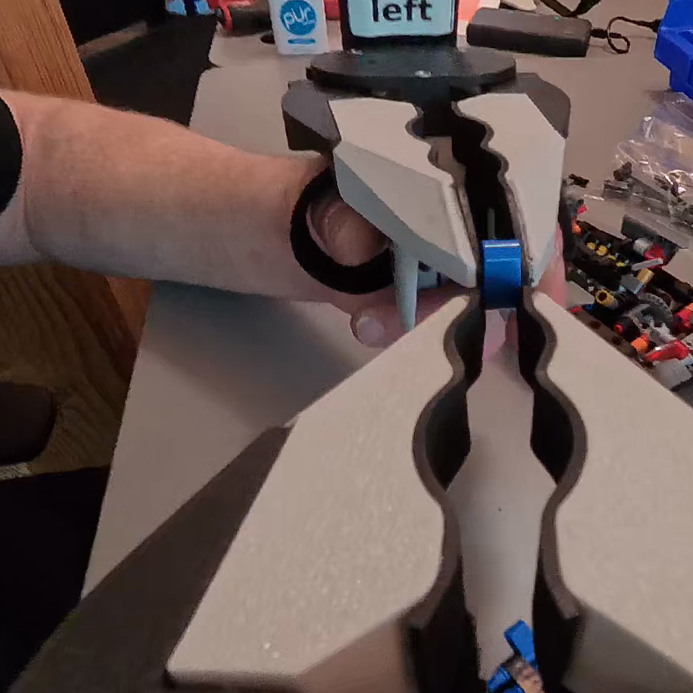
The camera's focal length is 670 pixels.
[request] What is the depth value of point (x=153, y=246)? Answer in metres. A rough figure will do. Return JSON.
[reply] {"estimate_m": 0.40}
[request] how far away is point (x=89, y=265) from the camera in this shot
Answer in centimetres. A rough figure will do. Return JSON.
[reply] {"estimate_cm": 44}
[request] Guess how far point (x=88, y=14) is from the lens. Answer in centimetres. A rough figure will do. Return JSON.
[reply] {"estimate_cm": 131}
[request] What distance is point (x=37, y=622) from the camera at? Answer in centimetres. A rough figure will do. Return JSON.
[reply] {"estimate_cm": 40}
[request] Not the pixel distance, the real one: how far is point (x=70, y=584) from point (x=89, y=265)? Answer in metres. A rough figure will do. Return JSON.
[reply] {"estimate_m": 0.18}
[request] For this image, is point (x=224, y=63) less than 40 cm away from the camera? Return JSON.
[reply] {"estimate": false}
